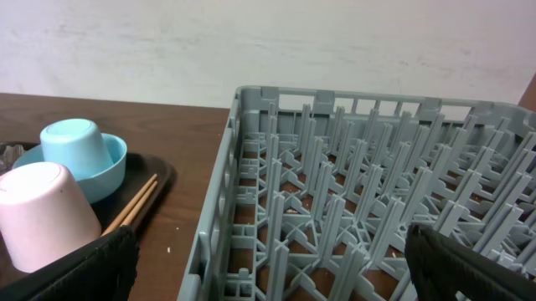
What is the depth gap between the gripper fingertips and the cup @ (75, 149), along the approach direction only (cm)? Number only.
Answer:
19.4
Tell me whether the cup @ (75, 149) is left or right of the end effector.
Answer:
left
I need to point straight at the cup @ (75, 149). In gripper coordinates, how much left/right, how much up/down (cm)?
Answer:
left 20.9; down 5.1
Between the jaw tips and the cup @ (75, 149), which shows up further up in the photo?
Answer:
the cup @ (75, 149)
